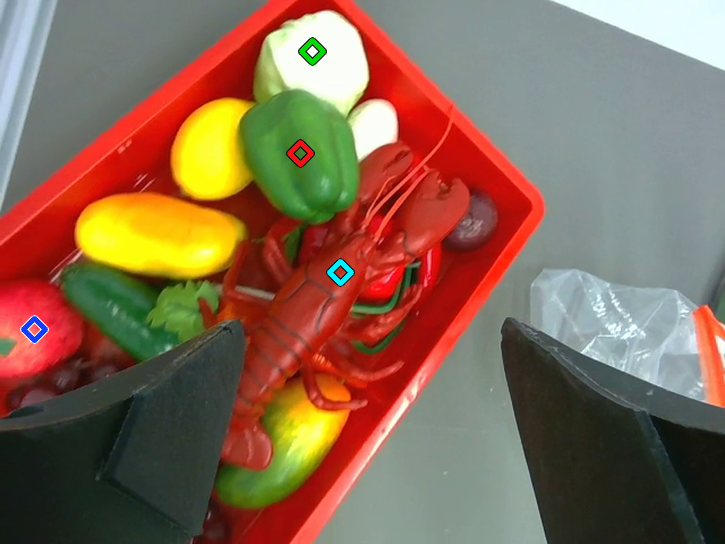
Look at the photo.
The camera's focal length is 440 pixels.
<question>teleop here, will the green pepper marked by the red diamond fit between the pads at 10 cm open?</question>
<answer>Yes.</answer>
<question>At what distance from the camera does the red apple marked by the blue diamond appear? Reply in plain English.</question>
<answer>The camera is 28.4 cm from the red apple marked by the blue diamond.</answer>
